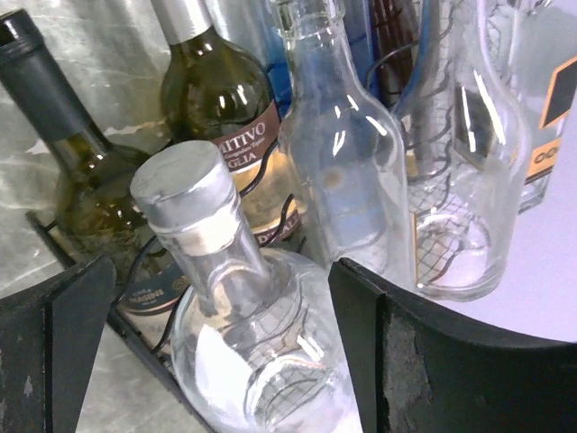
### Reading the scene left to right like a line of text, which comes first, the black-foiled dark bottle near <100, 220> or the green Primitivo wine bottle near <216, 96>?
the black-foiled dark bottle

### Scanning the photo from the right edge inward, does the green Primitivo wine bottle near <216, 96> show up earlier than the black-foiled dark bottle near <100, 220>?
yes

